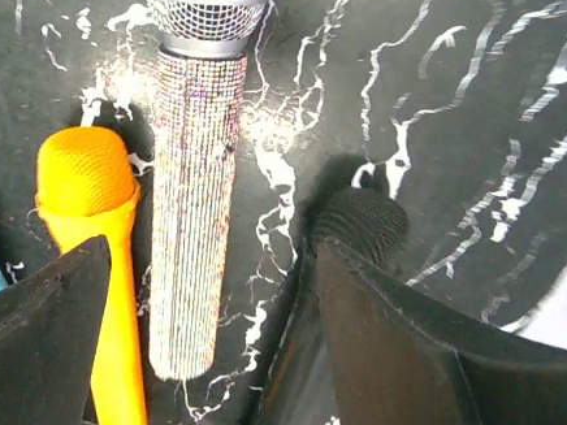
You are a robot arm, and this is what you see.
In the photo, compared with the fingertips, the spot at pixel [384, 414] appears lower.
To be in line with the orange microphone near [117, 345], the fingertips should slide 54 mm to the left.
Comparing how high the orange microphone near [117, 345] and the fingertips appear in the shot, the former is lower.
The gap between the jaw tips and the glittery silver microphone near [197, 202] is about 89 mm.
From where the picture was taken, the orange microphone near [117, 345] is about 284 mm away.
